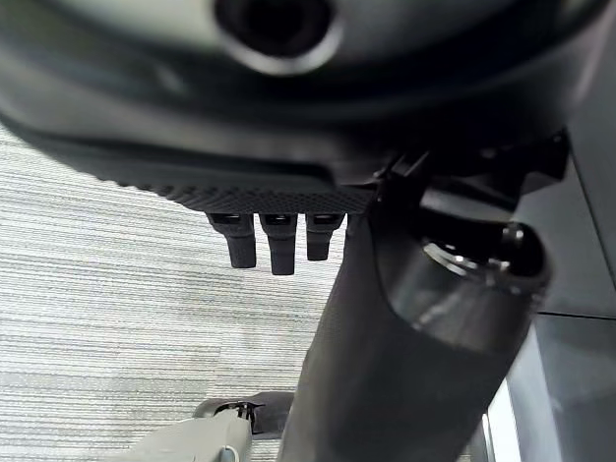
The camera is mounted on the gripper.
Which has the lower depth value, the point at (130, 231) or the point at (510, 218)?
Answer:
The point at (510, 218).
What is the Euclidean distance between the point at (385, 366) and the point at (130, 231)?
Answer:
61.3 centimeters.
If I'm looking through this camera, how far away is the point at (63, 185)?
Answer:
57.5 centimeters.
How far is the point at (147, 317) from me, looking through this camera?
Answer:
52.4 centimeters.
